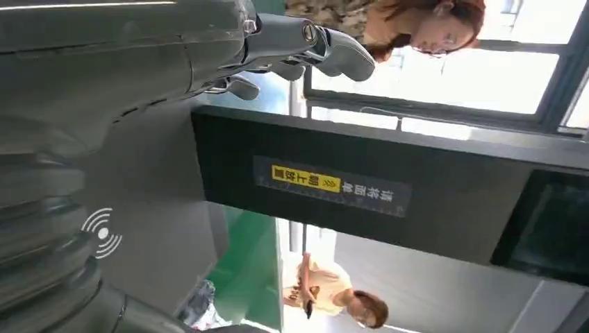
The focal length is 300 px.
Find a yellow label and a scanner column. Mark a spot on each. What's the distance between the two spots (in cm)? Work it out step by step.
Yellow label: pixel (306, 179), depth ≈ 37.8 cm
Scanner column: pixel (389, 187), depth ≈ 34.4 cm
Gap across the image ≈ 9.5 cm
Depth gap = 37.8 - 34.4 = 3.4 cm
Straight-line distance = √(gap across the image² + depth gap²) = √(9.5² + 3.4²) = 10.1 cm
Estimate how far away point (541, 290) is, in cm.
232.3
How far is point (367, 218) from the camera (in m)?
0.374
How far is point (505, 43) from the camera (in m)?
1.779
